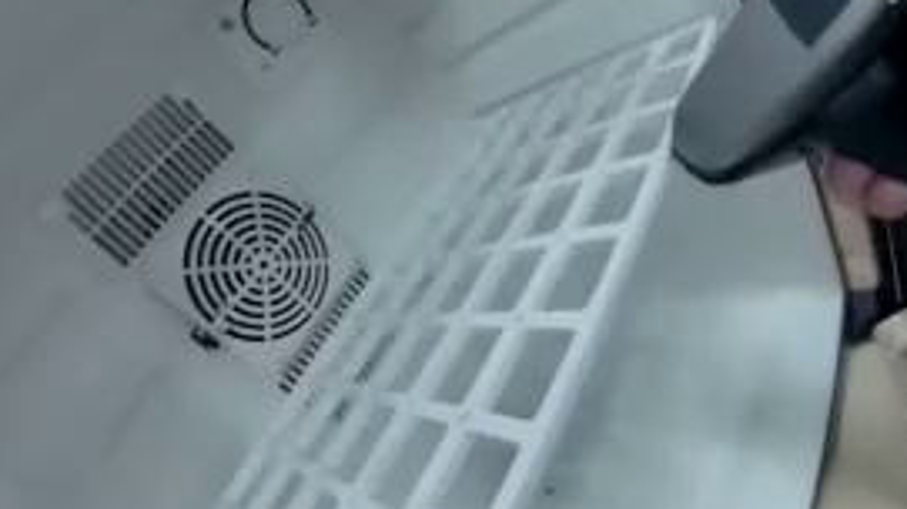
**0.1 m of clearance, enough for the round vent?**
yes

